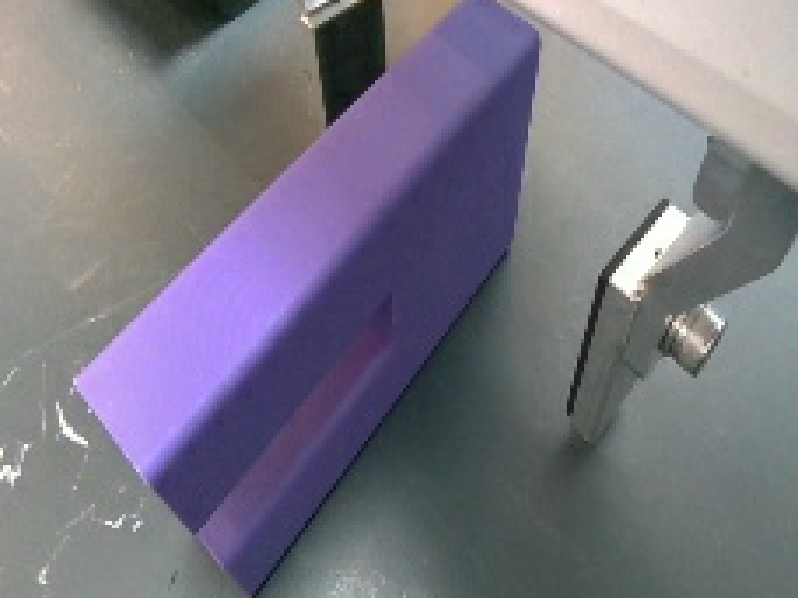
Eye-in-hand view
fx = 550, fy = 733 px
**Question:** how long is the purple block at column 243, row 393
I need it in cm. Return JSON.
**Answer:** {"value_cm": 9.8}

